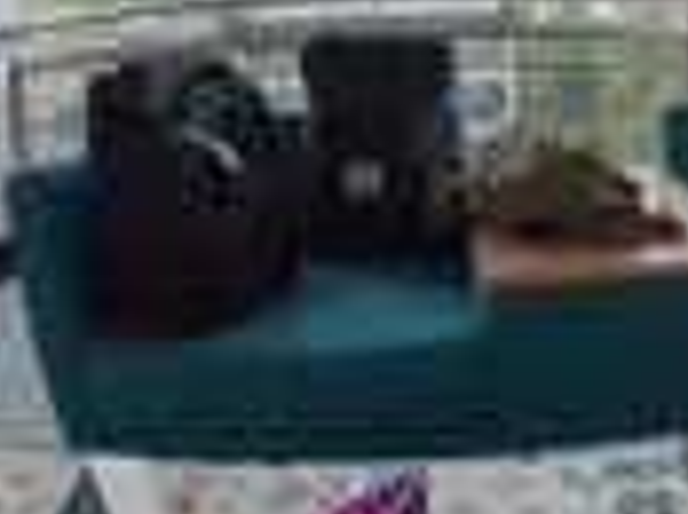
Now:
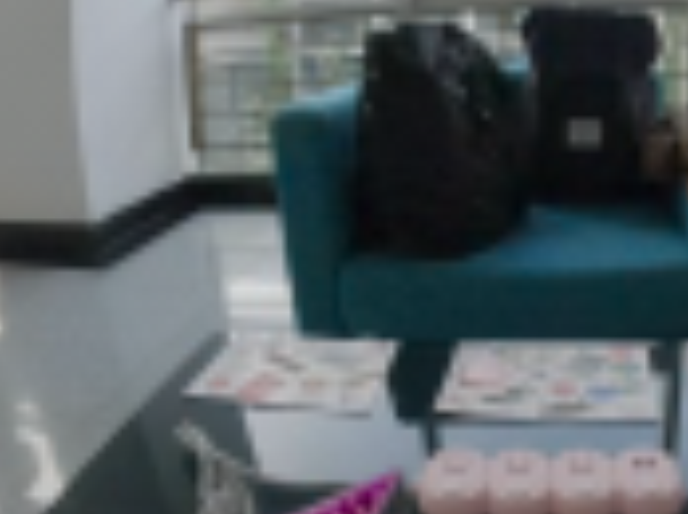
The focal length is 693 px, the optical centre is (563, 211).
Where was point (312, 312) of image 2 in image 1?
[61, 399]
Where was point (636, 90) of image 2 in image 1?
[424, 127]
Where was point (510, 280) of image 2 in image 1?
[256, 364]
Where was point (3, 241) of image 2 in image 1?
out of view
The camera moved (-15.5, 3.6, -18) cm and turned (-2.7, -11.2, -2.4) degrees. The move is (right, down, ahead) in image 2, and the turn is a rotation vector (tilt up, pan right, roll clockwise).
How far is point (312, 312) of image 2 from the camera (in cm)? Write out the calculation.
Same point in image 1: (61, 399)
Lens distortion: too large to triangulate
Estimated depth ≈ 112.4 cm
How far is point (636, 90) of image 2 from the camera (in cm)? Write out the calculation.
Same point in image 1: (424, 127)
Lens distortion: small
With the camera's turn undone = (424, 127) rotated by (2.7, 11.2, 2.4) degrees = (565, 93)
Parallax in x = 565 − 636 = -71 px
Pixels from centre = 565 − 563 = 2 px
Depth = (focal length × move right − pixels from centre × move ahead) / parallax = (693 × (-15.5) − 2 × (-18)) / (-71) = (-10741.5 − (-36)) / (-71) = -10705.5 / (-71) = 150.8 cm
